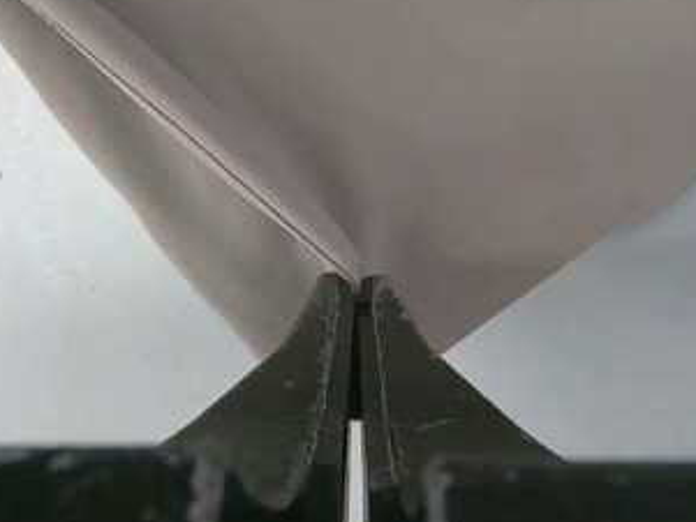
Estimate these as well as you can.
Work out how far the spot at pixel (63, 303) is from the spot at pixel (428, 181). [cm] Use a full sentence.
The direct distance between the spot at pixel (63, 303) and the spot at pixel (428, 181) works out to 9.7 centimetres.
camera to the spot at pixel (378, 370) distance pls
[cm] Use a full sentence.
The estimated depth of the spot at pixel (378, 370) from the camera is 10.2 centimetres.
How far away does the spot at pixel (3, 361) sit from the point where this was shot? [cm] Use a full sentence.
From the lens, the spot at pixel (3, 361) is about 22.9 centimetres away.
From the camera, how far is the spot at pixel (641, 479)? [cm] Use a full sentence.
The camera is separated from the spot at pixel (641, 479) by 3.5 centimetres.
